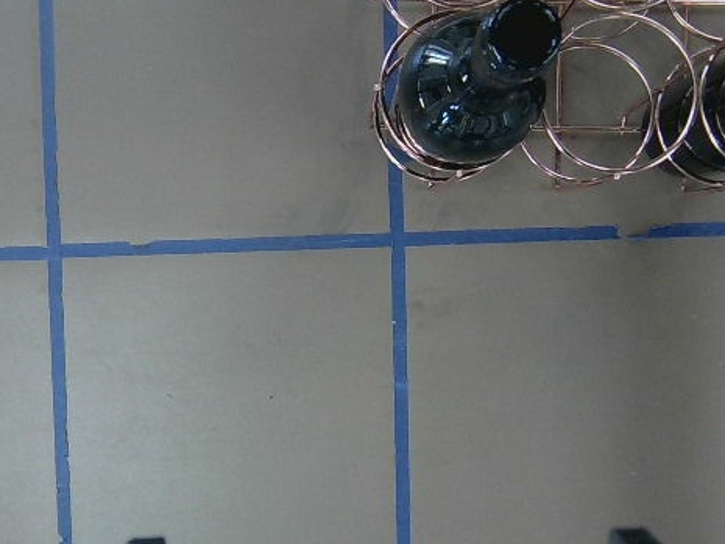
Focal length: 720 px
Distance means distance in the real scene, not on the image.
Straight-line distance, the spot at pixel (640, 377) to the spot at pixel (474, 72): 0.313 m.
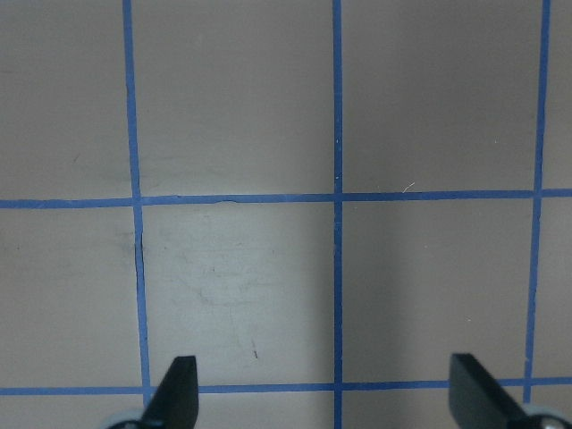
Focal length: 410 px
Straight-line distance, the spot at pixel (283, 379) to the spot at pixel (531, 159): 0.403 m.
